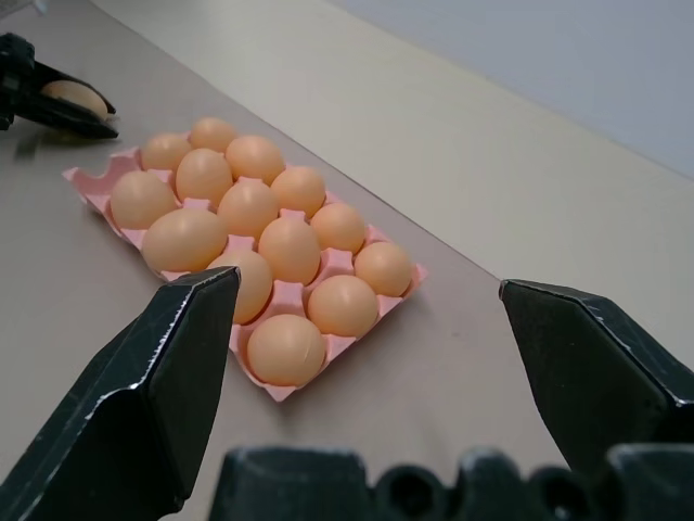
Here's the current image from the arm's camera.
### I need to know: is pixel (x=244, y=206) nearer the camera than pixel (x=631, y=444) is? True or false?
False.

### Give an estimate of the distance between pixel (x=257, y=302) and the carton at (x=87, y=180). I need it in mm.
Roughly 168 mm in a straight line.

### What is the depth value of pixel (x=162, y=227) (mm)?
Somewhere near 250 mm.

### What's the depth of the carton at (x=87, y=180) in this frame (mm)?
It's roughly 301 mm from the lens.

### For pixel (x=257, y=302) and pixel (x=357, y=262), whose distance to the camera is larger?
The farther one is pixel (x=357, y=262).

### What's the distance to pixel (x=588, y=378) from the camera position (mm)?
Looks like 70 mm.

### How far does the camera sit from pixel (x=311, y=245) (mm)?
Depth: 265 mm.

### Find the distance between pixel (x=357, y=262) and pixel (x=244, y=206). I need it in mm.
Approximately 81 mm.

